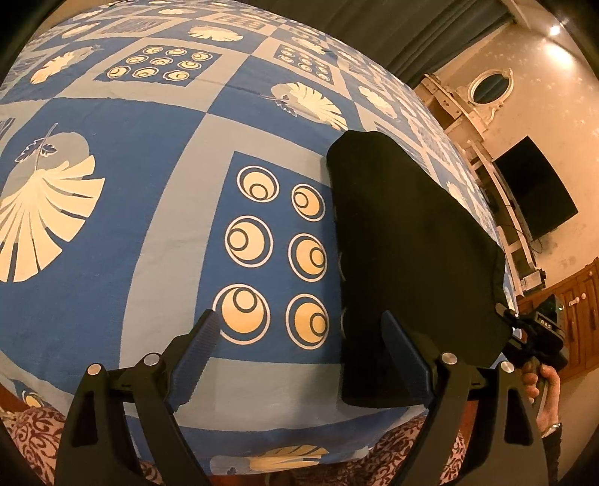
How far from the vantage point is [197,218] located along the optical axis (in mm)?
141

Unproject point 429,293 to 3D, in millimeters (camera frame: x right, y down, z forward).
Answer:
(91, 30, 141)

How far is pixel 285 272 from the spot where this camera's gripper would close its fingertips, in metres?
0.04

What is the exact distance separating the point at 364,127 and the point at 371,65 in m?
1.01

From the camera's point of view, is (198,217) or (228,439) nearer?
(228,439)

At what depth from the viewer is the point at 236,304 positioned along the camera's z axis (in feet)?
0.43

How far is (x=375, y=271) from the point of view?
148mm

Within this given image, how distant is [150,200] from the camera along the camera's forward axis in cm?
12.8

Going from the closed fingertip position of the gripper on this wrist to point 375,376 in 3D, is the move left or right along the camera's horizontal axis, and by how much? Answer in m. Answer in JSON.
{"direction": "right", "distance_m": 0.047}

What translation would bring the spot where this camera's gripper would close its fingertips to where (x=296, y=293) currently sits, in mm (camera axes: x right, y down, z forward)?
(-2, -5, 25)

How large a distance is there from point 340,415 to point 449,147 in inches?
41.46

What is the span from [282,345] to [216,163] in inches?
5.67

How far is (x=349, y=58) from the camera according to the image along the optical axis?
0.70 m

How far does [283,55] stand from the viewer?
371mm

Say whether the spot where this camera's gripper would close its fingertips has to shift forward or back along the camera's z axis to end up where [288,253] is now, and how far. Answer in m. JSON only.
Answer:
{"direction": "forward", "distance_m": 0.035}

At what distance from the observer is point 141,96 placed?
156 mm

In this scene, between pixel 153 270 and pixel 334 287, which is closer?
pixel 153 270

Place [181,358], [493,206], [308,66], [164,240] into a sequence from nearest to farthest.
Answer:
[181,358] → [164,240] → [308,66] → [493,206]

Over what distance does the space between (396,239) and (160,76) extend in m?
0.32

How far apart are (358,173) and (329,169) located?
0.135ft

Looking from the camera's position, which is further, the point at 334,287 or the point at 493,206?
the point at 493,206

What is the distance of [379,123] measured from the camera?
1.305 ft

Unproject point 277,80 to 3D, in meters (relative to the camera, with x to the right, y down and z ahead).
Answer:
(-0.035, -0.265, 0.285)

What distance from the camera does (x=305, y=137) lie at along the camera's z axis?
0.24m

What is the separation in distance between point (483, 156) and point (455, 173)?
1638 millimetres

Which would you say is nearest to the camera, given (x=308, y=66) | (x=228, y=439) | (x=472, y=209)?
(x=228, y=439)

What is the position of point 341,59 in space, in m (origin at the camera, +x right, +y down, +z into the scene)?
(0.154, -0.700, 0.612)
